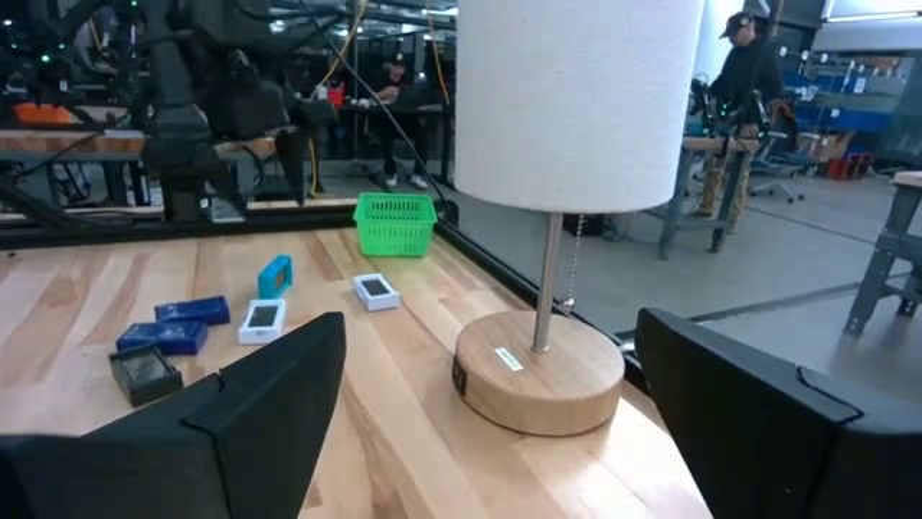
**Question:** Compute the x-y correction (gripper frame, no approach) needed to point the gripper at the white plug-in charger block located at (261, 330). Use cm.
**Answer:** 18.9cm left, 15.5cm down

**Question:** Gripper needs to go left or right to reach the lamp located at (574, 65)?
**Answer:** right

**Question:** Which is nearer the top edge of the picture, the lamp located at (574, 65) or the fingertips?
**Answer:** the lamp located at (574, 65)

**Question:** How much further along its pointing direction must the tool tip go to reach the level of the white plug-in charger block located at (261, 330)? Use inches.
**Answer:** 11.0in

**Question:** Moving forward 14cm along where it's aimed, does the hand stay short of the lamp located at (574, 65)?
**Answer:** yes

